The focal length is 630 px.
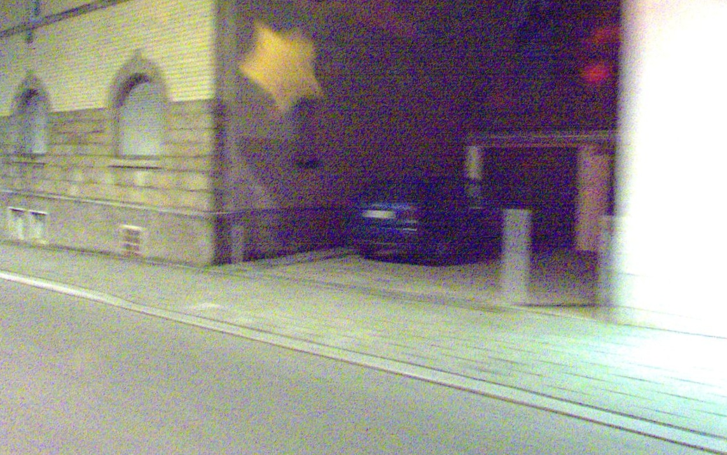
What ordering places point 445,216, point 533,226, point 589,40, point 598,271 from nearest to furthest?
point 598,271
point 445,216
point 533,226
point 589,40

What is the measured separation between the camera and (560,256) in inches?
430

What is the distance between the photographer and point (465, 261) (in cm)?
1007

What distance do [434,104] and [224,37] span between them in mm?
5965

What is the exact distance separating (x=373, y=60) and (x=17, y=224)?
31.2 ft

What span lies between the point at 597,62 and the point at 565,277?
57.7 feet

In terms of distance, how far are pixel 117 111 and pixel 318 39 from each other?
4122mm

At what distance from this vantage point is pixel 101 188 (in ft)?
40.0

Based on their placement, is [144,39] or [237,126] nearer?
[237,126]

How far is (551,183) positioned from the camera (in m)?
12.9

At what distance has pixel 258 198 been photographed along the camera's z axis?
1072cm

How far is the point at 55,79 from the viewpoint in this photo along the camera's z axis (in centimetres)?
1335

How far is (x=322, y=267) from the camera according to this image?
9.34 meters

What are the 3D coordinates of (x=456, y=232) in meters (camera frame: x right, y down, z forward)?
(1.51, 0.07, 10.37)

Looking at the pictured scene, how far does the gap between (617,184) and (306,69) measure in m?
6.10

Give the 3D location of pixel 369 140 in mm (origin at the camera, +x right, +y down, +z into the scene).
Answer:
(130, -1738, 12869)

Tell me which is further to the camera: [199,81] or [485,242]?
[485,242]

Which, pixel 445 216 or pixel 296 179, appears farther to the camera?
pixel 296 179

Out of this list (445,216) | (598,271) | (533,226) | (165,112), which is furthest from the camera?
(533,226)

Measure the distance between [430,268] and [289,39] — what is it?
475 cm

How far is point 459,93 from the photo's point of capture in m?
15.3

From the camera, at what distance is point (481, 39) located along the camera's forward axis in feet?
52.1

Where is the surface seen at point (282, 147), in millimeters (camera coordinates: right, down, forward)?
(-1410, -1371, 11036)
